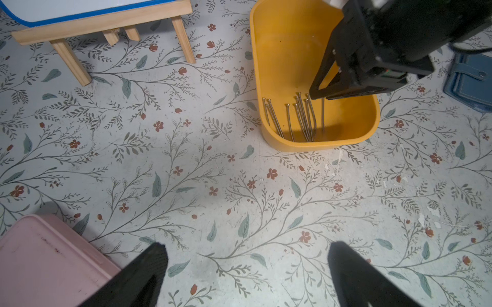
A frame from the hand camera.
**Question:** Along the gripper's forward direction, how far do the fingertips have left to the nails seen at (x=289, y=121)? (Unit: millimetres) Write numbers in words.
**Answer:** two hundred nineteen millimetres

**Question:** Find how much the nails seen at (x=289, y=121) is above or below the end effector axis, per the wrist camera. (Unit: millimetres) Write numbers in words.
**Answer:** three millimetres up

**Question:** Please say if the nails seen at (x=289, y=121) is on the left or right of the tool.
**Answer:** right

